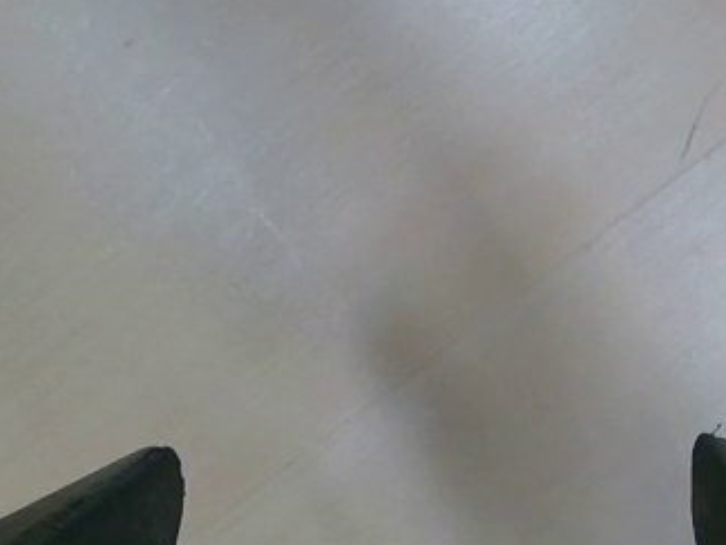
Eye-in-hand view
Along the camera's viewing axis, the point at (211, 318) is 22.8 centimeters out.
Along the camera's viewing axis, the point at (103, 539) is 11.9 centimeters out.
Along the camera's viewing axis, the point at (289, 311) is 22.5 centimeters out.
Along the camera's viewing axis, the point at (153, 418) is 23.4 centimeters out.
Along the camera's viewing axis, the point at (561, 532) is 22.1 centimeters out.
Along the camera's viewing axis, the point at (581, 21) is 20.4 centimeters out.
